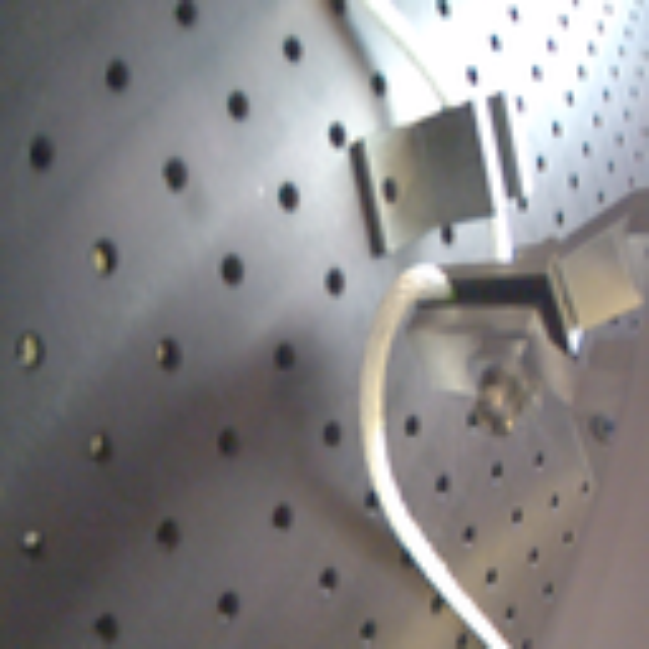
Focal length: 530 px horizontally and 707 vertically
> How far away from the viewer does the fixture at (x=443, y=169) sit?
approx. 0.176 m
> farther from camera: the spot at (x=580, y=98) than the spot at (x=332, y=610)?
yes
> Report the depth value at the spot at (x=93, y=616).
approx. 0.118 m
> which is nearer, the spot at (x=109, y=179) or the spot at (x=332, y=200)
the spot at (x=109, y=179)
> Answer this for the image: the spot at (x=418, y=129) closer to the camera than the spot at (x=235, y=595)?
no
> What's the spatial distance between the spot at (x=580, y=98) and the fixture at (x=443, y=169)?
approx. 0.146 m
